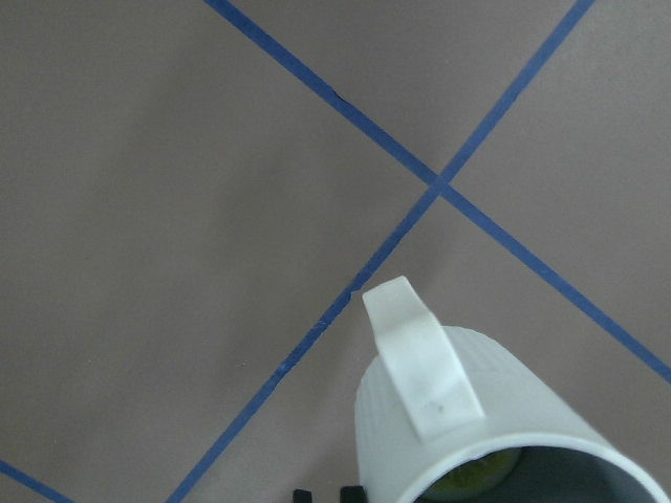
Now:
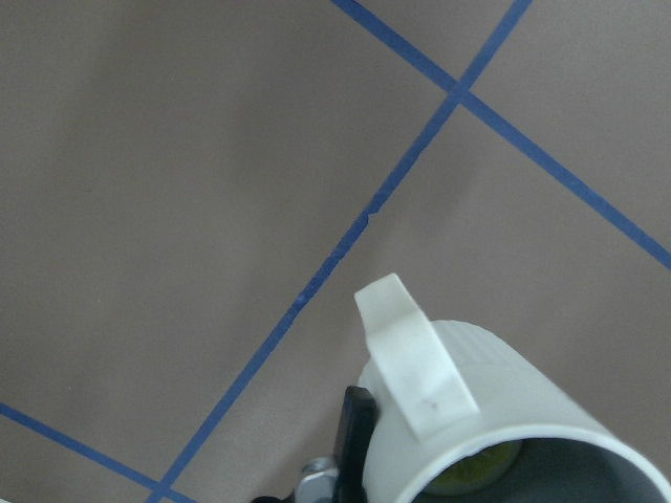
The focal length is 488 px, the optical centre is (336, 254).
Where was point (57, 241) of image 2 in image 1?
[54, 302]
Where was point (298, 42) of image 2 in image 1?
[293, 134]
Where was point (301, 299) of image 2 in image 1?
[283, 367]
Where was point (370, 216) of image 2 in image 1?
[353, 293]
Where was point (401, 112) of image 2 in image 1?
[385, 201]
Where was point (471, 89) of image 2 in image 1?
[450, 183]
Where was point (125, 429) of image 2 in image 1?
[106, 483]
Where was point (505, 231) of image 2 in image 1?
[479, 312]
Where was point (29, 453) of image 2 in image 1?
[11, 502]
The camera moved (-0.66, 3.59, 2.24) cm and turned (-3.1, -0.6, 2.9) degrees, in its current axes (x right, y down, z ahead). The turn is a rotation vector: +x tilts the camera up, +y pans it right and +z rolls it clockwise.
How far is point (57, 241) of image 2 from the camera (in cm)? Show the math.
In image 1: (54, 302)
Lens distortion: small
With the camera's turn undone = (54, 302) rotated by (3.1, 0.6, -2.9) degrees = (64, 289)
Disparity in y = 289 − 241 = 48 px
Pixels from centre = 289 − 254 = 35 px
Depth = (focal length × move down − pixels from centre × move ahead) ÷ disparity = (488 × 3.59 − 35 × 2.24) ÷ 48 = (1751.92 − 78.4) ÷ 48 = 1673.52 ÷ 48 = 34.9 cm
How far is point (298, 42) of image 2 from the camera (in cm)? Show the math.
In image 1: (293, 134)
Lens distortion: small
With the camera's turn undone = (293, 134) rotated by (3.1, 0.6, -2.9) degrees = (291, 108)
Disparity in y = 108 − 42 = 66 px
Pixels from centre = 108 − 254 = -146 px
Depth = (focal length × move down − pixels from centre × move ahead) ÷ disparity = (488 × 3.59 − (-146) × 2.24) ÷ 66 = (1751.92 − (-327.04)) ÷ 66 = 2078.96 ÷ 66 = 31.5 cm
